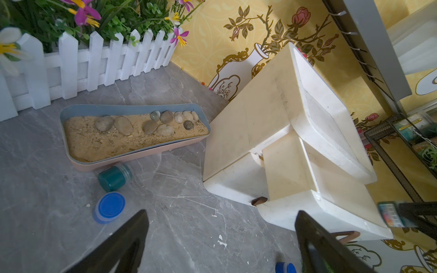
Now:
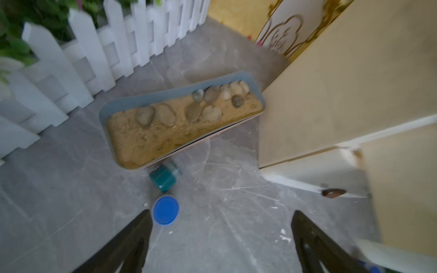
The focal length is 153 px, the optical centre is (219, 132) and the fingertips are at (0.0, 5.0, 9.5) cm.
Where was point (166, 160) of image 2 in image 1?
[118, 163]
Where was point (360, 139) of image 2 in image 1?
[260, 146]
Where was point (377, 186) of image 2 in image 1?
[268, 174]
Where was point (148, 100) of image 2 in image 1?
[109, 111]
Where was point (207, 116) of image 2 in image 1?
[161, 131]
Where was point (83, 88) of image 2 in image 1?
[46, 91]
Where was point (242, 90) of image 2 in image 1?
[193, 118]
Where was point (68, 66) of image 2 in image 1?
[42, 70]
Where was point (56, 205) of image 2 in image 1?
out of view
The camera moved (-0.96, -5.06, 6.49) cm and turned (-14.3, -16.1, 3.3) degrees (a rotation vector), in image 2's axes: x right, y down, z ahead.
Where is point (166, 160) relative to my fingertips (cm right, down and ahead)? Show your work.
Match in image 1: (118, 163)
Lens distortion: small
With the camera's turn undone = (118, 163) rotated by (14.3, 16.1, -3.3) degrees = (173, 127)
Shift in y = 127 - 160 = -33 px
Pixels from centre = 127 - 132 = -5 px
Depth = (focal length * move down - pixels from centre * move ahead) / shift = (153 * (-5.06) - (-5) * 6.49) / (-33) = (-774.18 - (-32.45)) / (-33) = -741.73 / (-33) = 22.5 cm
Right of the camera: about -7.8 cm
Down from the camera: about 3.8 cm
From the fingertips = (right, down, depth) - fingertips = (-7.8, 3.8, 22.5) - (0.0, 5.0, 9.5) = (-7.8, -1.2, 13.0) cm
Would the fingertips close on that exact spot? no
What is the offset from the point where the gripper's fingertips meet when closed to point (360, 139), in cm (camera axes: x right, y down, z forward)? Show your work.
Match in image 1: (260, 146)
Lens distortion: small
With the camera's turn undone = (260, 146) rotated by (14.3, 16.1, -3.3) degrees = (312, 103)
Shift in x = 312 - 360 = -48 px
Pixels from centre = 312 - 219 = 93 px
Depth = (focal length * move right - pixels from centre * move ahead) / shift = (153 * (-0.96) - 93 * 6.49) / (-48) = (-146.88 - 603.57) / (-48) = -750.45 / (-48) = 15.6 cm
Right of the camera = (x - centre x) * depth / focal length = (360 - 219) * 15.6 / 153 = 14.4 cm
Down from the camera = (y - centre y) * depth / focal length = (139 - 132) * 15.6 / 153 = 0.7 cm
From the fingertips = (right, down, depth) - fingertips = (14.4, 0.7, 15.6) - (0.0, 5.0, 9.5) = (14.4, -4.3, 6.1) cm
Would the fingertips close on that exact spot? no
